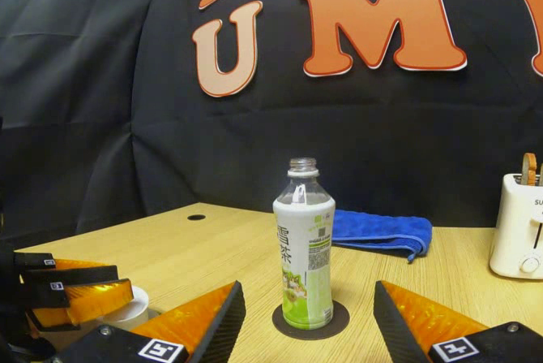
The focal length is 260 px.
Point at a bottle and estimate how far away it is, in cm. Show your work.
Location: (304, 245)
Edge pixels: (279, 244), (331, 244)
Apparent span = 331 - 279 = 52 px
Physical span ≈ 4.6 cm
Depth = focal length * physical span / apparent span = 260 * 4.6 / 52 = 23.0 cm
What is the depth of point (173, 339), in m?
0.075
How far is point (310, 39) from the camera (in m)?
0.528
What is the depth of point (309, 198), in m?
0.216
